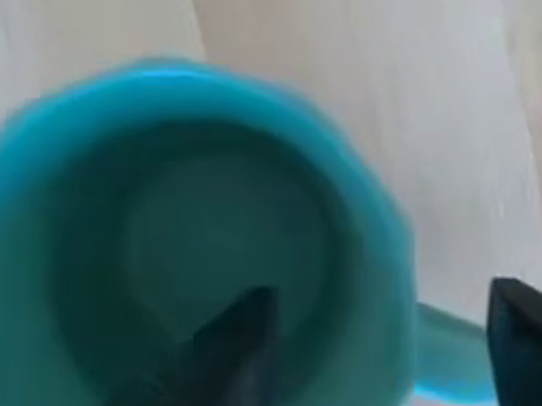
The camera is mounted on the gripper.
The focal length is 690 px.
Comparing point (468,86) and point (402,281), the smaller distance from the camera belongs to point (402,281).
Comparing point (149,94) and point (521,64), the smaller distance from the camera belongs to point (149,94).
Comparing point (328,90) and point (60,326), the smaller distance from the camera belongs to point (60,326).
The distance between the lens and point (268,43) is 21.7 cm.
